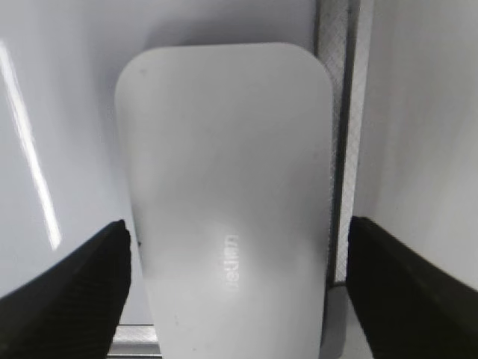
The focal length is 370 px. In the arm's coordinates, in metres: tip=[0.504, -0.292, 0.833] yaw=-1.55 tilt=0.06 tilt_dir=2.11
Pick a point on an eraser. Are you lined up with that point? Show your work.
Eraser: pixel (228, 202)
Spot straight below the gripper: (237, 242)
Error right in the image ≈ -0.003 m
Error up in the image ≈ 0.015 m
Image right, in the arm's axes = (cos(yaw), sin(yaw)) = (cos(-1.55), sin(-1.55)) = (0.021, -1.000)
Image up, in the arm's axes = (-sin(yaw), cos(yaw)) = (1.000, 0.021)
Move = error right × image right + error up × image up = -0.003 × (0.021, -1.000) + 0.015 × (1.000, 0.021) = (0.015, 0.003) m
Goal = tip + move = (0.504, -0.292) + (0.015, 0.003) = (0.519, -0.289) m
Distance to move = √(0.015² + 0.003²) = 0.015 m
Lined up (within 0.02 m)? 0.015 < 0.02, so yes
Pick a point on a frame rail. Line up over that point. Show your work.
Frame rail: pixel (343, 112)
Spot straight below the gripper: (237, 242)
Error right in the image ≈ 0.037 m
Error up in the image ≈ 0.035 m
Image right, in the arm's axes = (cos(yaw), sin(yaw)) = (cos(-1.55), sin(-1.55)) = (0.021, -1.000)
Image up, in the arm's axes = (-sin(yaw), cos(yaw)) = (1.000, 0.021)
Move = error right × image right + error up × image up = 0.037 × (0.021, -1.000) + 0.035 × (1.000, 0.021) = (0.036, -0.036) m
Goal = tip + move = (0.504, -0.292) + (0.036, -0.036) = (0.540, -0.328) m
Distance to move = √(0.036² + (-0.036)²) = 0.051 m
Lined up before the move (within 0.02 m)? 0.051 ≥ 0.02, so no
